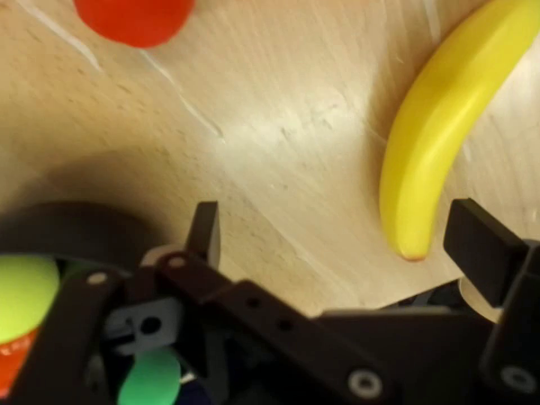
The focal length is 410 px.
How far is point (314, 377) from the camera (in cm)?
6.8
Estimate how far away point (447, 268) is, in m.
0.343
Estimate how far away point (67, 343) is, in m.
0.081
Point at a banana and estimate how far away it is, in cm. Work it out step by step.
Location: (468, 68)
Endpoints: (408, 93), (472, 125)
Size in the image = sqrt((472 - 408)^2 + (125 - 93)^2) = 72 px
Real size ≈ 3.4 cm
Depth = focal length * real size / size in the image = 410 * 3.4 / 72 = 19.4 cm
